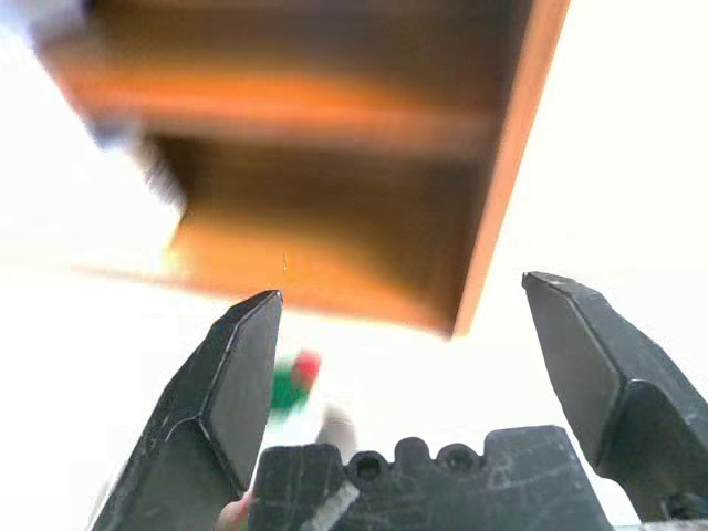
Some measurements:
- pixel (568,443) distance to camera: 0.063 metres.
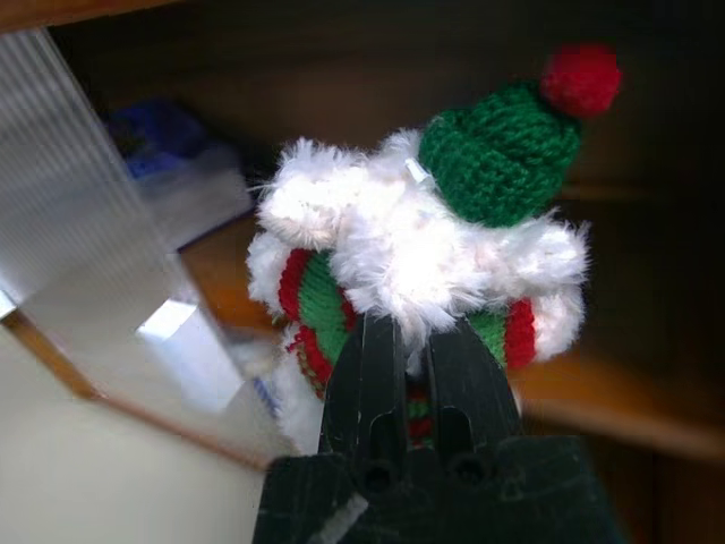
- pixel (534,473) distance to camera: 0.060 metres.
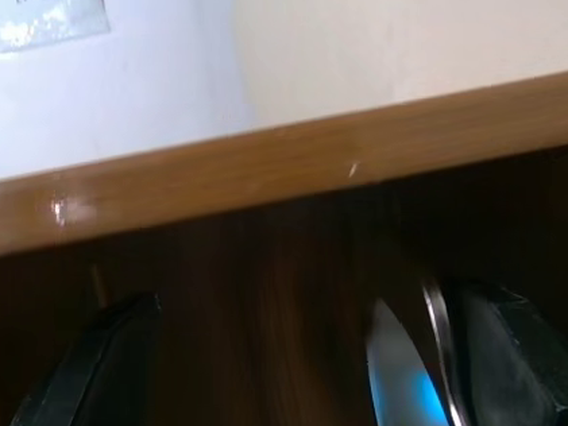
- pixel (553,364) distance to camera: 0.076 metres.
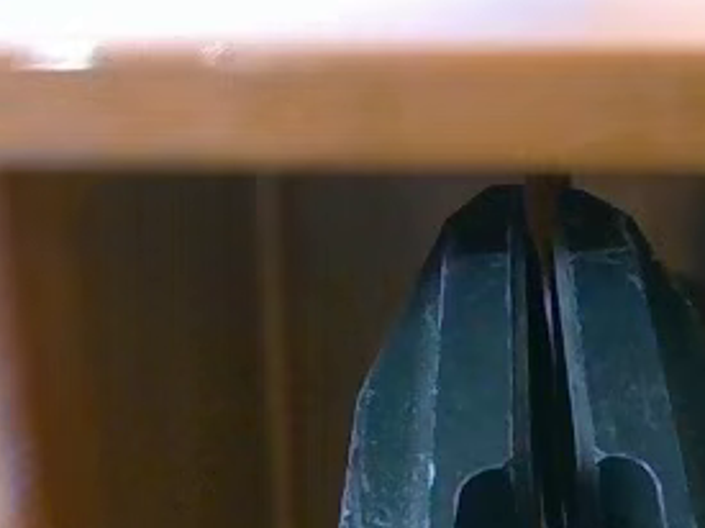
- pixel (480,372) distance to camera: 0.078 metres.
